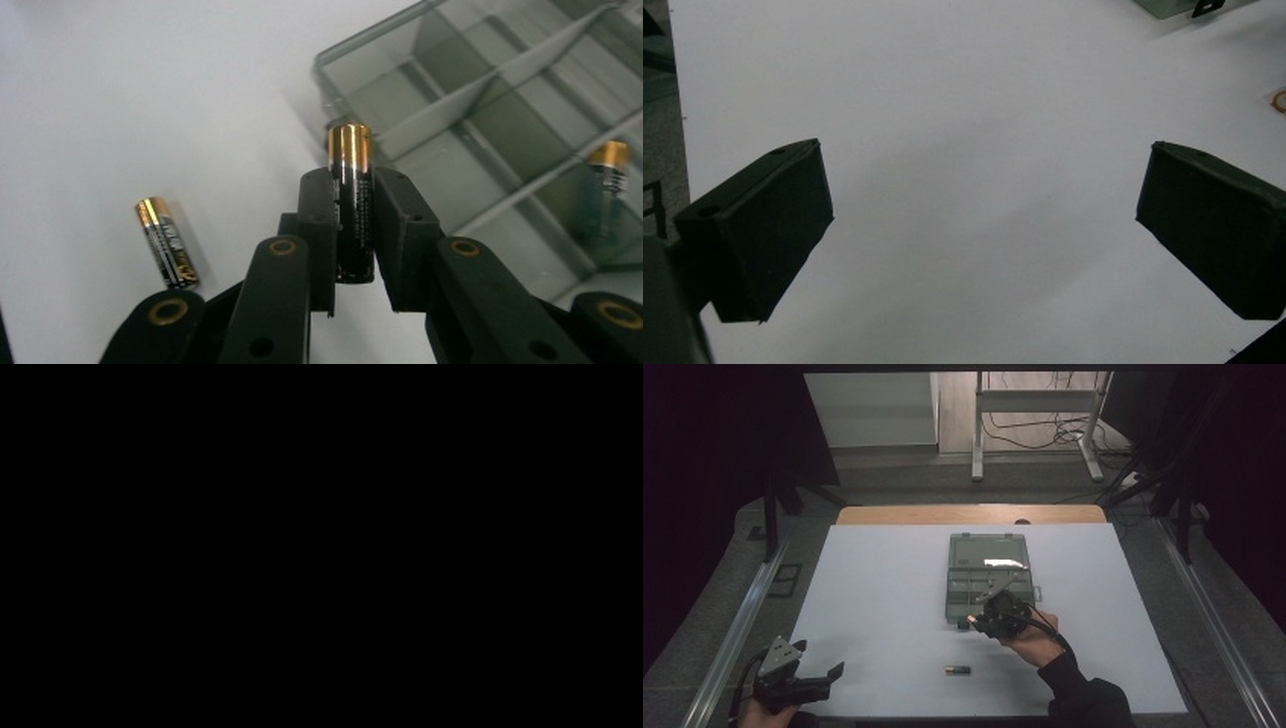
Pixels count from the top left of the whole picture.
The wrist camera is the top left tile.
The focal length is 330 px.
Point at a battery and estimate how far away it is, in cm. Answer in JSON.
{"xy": [349, 199], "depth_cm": 9.5}
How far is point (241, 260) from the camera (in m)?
0.161
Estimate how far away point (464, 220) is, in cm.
16.1
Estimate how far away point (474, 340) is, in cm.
5.2
